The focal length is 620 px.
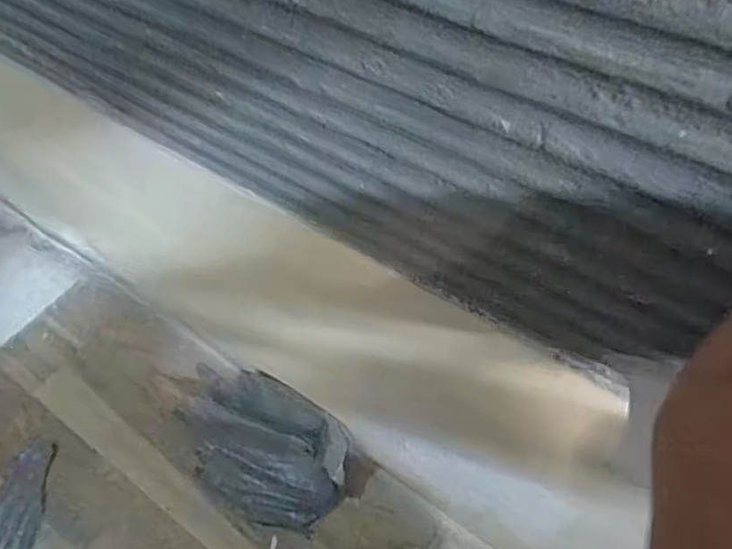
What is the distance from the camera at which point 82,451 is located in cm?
62.5

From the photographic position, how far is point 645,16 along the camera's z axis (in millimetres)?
120

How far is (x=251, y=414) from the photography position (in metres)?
0.604

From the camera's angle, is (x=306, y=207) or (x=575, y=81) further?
(x=306, y=207)

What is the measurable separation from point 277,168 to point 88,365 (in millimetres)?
515

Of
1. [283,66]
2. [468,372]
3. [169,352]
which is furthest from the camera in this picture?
[169,352]

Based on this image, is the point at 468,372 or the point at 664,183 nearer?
the point at 664,183

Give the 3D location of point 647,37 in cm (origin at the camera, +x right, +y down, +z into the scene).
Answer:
(5.7, -4.8, 12.4)

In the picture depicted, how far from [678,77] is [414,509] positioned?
495 mm

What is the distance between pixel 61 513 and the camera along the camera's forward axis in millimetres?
589

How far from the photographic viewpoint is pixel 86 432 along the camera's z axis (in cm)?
63.7

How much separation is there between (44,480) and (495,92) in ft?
2.018

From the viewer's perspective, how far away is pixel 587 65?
0.136 meters

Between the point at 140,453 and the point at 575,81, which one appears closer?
the point at 575,81

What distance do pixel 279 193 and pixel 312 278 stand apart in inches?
5.06

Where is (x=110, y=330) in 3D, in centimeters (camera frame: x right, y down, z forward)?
(-28.1, 6.3, 71.1)

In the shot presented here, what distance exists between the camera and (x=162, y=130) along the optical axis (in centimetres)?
31.7

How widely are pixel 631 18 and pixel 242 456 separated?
1.817 ft

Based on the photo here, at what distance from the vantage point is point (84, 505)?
0.591 meters

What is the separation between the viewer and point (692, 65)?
122 mm

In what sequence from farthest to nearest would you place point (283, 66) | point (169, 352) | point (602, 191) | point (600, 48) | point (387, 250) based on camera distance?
point (169, 352) > point (387, 250) > point (283, 66) > point (602, 191) > point (600, 48)

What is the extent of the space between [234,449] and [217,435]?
0.067ft

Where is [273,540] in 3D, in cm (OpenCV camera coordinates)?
(-8.1, 23.7, 55.0)
